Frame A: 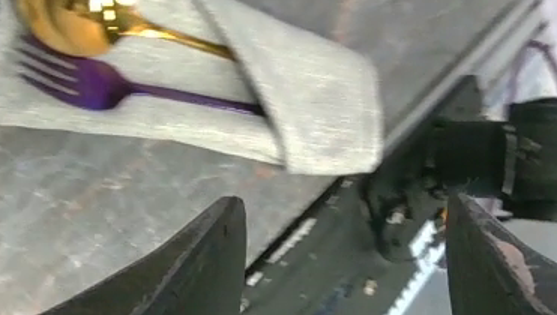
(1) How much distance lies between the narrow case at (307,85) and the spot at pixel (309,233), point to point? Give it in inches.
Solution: 4.0 inches.
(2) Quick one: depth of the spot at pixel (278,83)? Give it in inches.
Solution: 14.7 inches.
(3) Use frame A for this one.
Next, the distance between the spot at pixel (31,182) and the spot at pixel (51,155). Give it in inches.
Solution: 0.6 inches.
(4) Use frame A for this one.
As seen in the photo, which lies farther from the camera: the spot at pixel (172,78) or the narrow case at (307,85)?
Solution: The narrow case at (307,85).
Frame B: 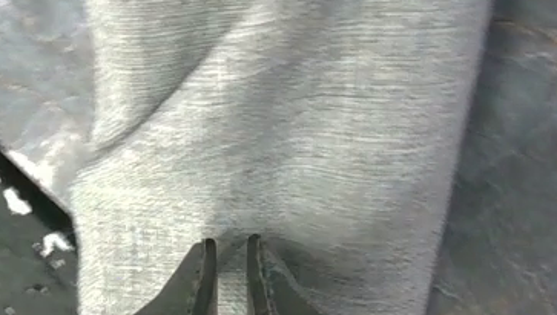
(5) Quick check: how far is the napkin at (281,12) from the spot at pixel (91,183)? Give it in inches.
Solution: 2.4 inches.
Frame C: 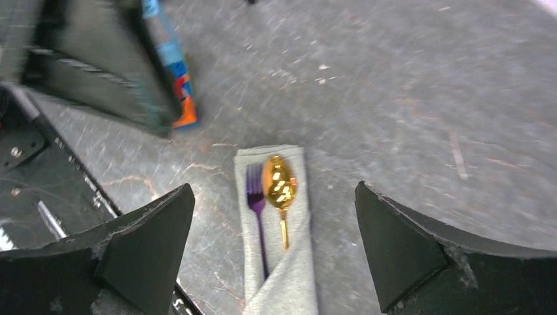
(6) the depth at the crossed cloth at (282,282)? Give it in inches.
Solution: 13.0 inches.
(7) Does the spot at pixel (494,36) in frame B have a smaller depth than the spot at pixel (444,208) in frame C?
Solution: Yep.
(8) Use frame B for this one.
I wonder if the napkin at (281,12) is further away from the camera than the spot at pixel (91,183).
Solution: Nope.
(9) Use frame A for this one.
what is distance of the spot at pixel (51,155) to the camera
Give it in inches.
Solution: 11.9 inches.
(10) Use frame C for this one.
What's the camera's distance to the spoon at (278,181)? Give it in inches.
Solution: 14.0 inches.
